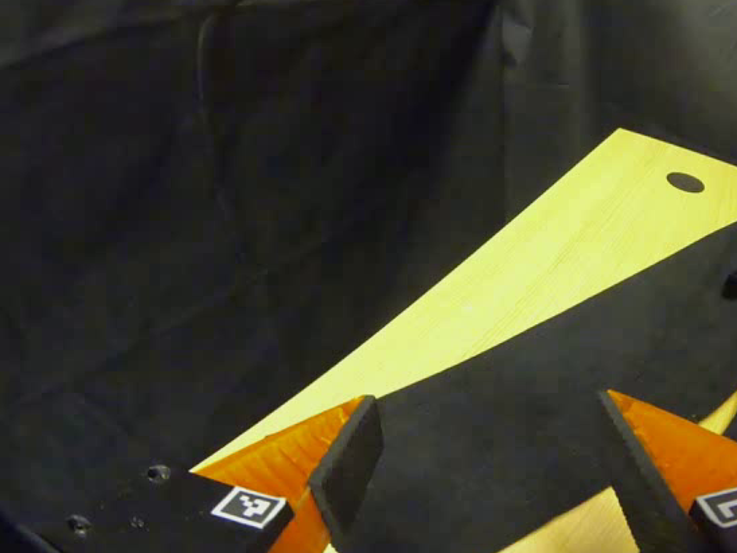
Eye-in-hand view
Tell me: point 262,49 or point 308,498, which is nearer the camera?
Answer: Point 308,498.
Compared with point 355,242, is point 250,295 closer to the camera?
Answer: Yes.
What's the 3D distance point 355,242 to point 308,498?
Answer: 54.7 centimetres.
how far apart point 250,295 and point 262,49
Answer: 32.1 centimetres.
